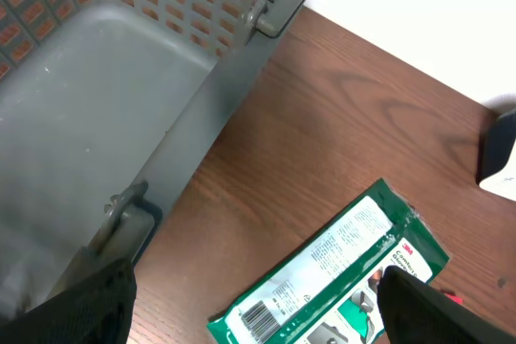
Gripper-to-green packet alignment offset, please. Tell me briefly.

The offset is 2.6 in right and 8.7 in down.

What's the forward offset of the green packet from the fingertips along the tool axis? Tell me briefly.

Still 7.2 in.

